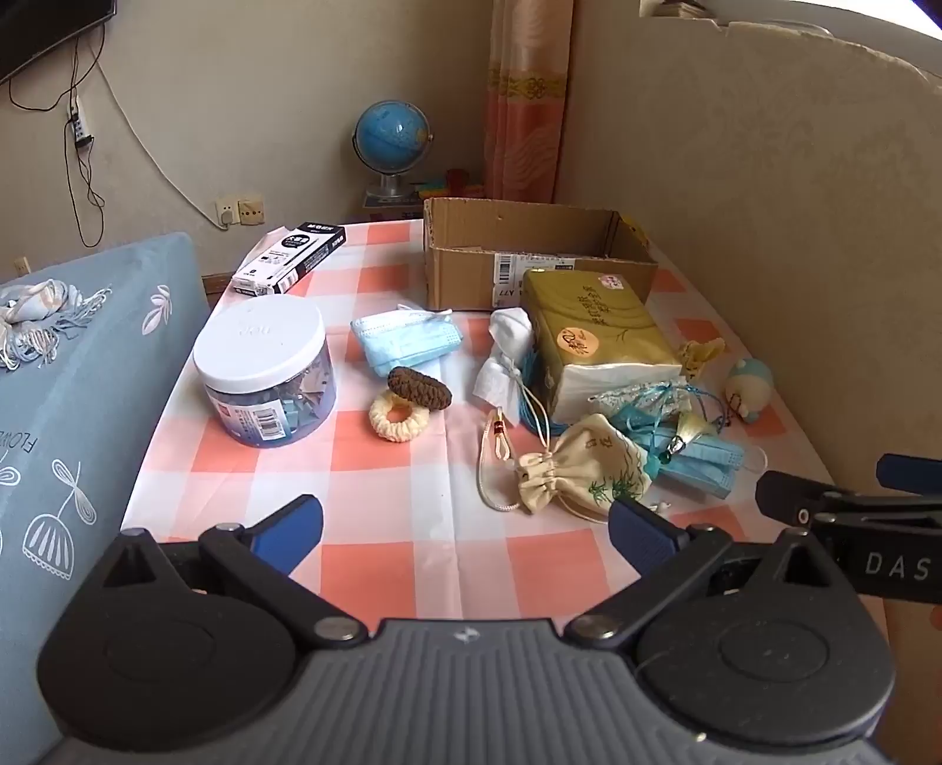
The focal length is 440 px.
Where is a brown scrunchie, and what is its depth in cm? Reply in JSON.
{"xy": [413, 386], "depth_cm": 29.8}
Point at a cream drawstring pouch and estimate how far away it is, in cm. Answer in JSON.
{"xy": [593, 466], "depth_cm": 26.1}
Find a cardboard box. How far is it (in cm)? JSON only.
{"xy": [486, 266], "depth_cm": 38.1}
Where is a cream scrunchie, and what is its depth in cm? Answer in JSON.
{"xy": [394, 431], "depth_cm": 29.7}
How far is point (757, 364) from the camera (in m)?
0.32
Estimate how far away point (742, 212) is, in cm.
39.4
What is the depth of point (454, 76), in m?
1.05
